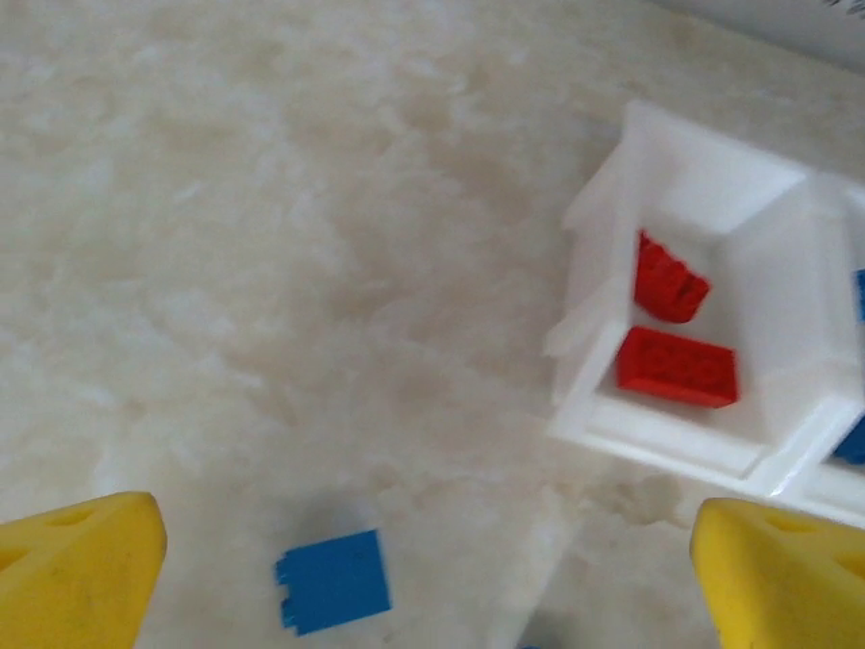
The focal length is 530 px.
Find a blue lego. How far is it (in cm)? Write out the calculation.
Pixel: (334, 580)
Edges: (286, 594), (384, 570)
Size in the image = √((384 − 286)² + (594 − 570)²) = 101 px
Physical size ≈ 3.9 cm
Depth = focal length × physical size ÷ size in the image = 530 × 3.9 ÷ 101 = 20.5 cm
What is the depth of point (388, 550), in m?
0.250
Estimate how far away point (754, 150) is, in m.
0.295
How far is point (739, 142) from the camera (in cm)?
29.4
